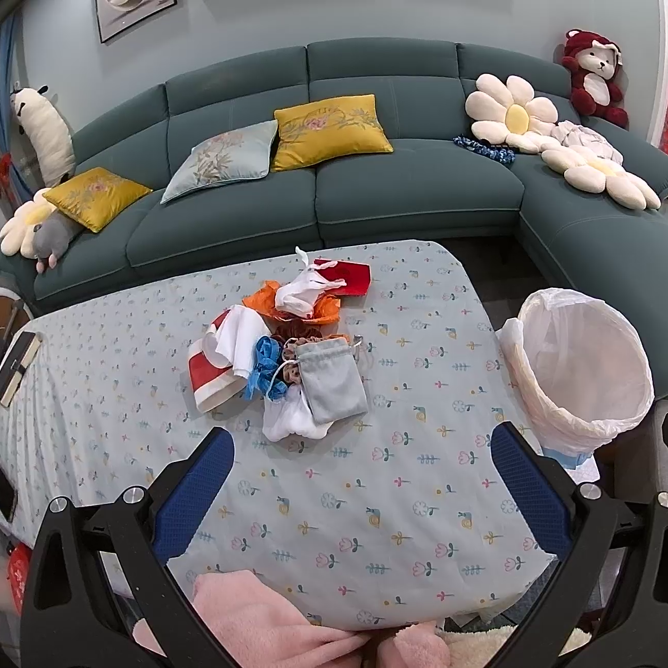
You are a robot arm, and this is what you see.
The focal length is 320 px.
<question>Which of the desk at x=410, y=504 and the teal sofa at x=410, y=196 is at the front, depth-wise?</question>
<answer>the desk</answer>
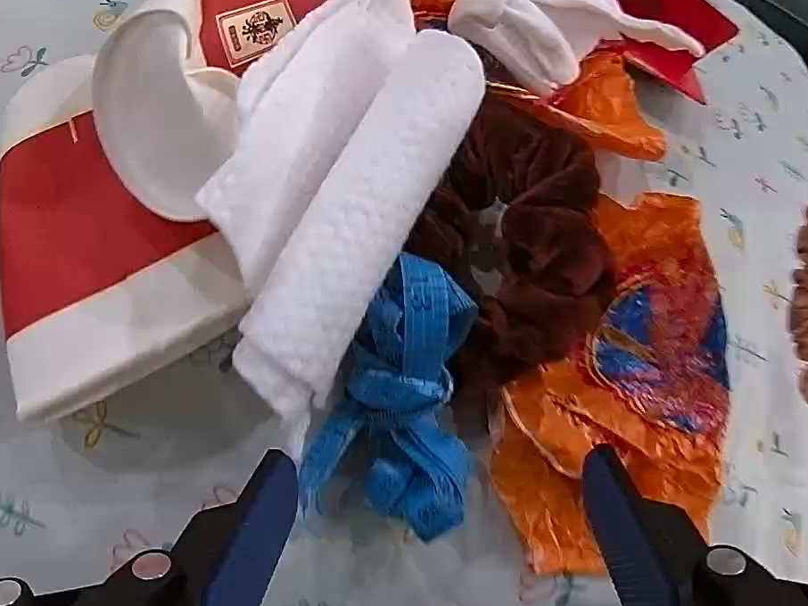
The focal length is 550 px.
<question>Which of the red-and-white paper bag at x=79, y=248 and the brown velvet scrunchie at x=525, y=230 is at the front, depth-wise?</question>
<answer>the red-and-white paper bag</answer>
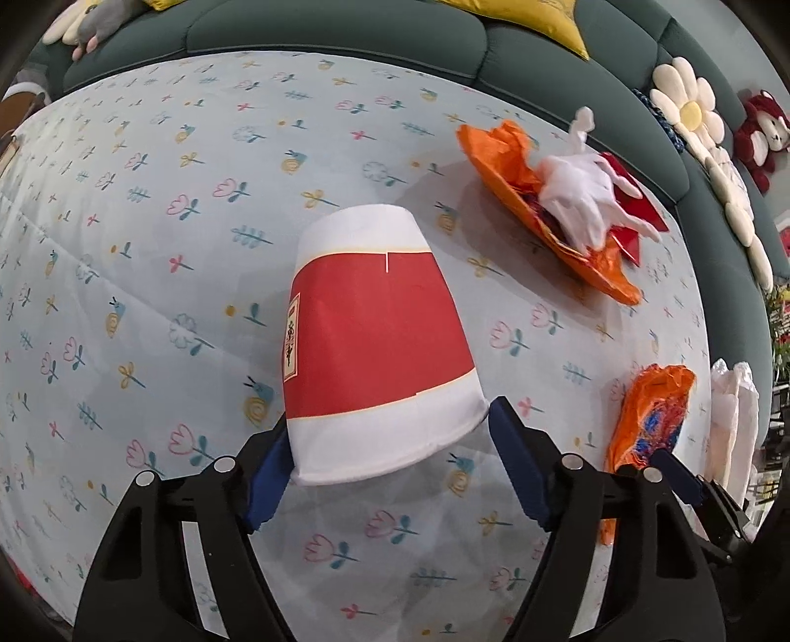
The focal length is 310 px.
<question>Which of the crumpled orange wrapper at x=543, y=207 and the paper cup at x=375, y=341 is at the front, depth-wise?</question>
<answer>the paper cup</answer>
